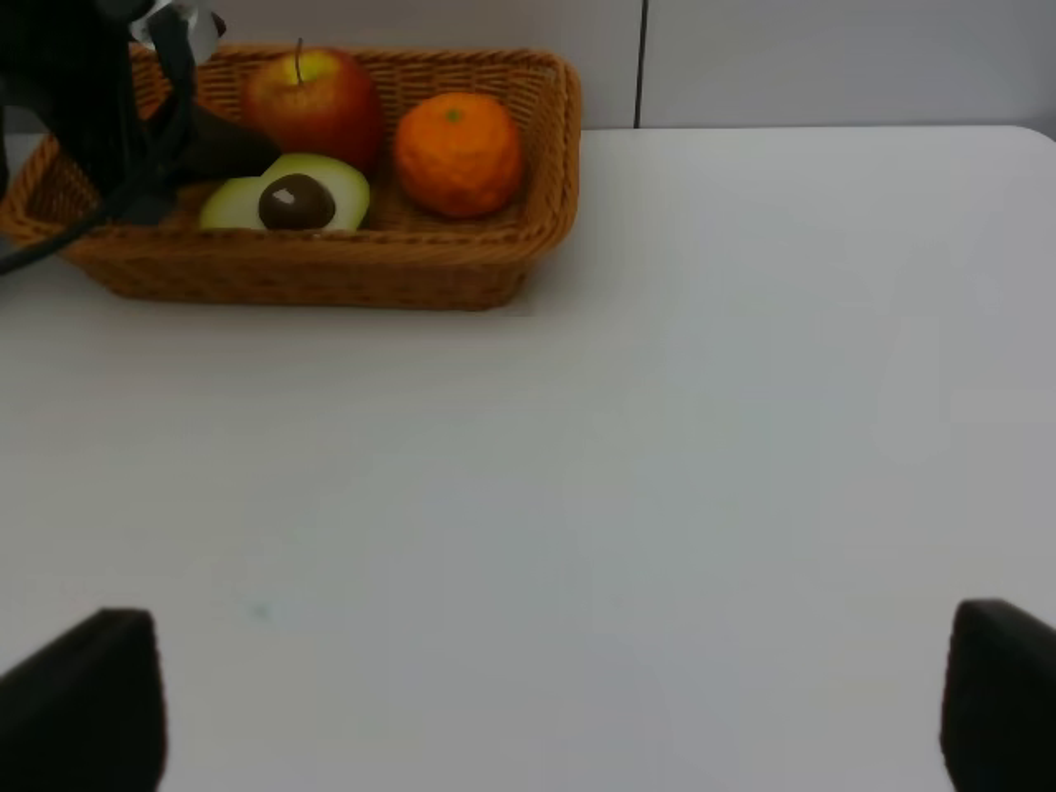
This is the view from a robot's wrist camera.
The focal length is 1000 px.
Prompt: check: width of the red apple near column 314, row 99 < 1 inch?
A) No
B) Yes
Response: A

